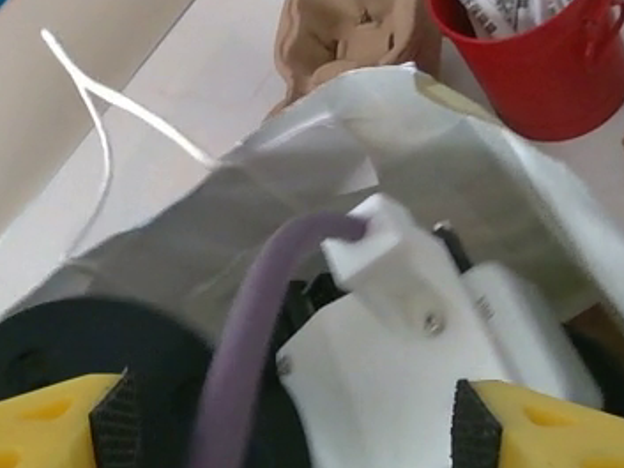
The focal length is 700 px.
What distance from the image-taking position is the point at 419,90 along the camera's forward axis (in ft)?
0.685

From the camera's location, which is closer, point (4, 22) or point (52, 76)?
point (4, 22)

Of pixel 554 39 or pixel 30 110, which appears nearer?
pixel 554 39

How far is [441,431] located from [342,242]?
0.165 feet

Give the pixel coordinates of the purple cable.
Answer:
(248,355)

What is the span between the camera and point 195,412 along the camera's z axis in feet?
0.394

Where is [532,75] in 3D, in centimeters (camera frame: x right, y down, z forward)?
(12.6, -9.1, 39.5)

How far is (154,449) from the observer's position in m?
0.115

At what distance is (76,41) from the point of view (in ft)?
2.528

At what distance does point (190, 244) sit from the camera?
0.251m

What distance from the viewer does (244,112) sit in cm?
62.5

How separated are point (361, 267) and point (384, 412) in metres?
0.041

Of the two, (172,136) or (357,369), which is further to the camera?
(172,136)

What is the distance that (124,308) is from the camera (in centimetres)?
12.3

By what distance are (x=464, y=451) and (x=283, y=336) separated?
0.138m

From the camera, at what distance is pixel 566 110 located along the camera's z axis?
1.394ft

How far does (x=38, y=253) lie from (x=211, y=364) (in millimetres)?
633

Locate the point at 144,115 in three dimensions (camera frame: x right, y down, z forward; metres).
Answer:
(-0.165, -0.116, 0.667)
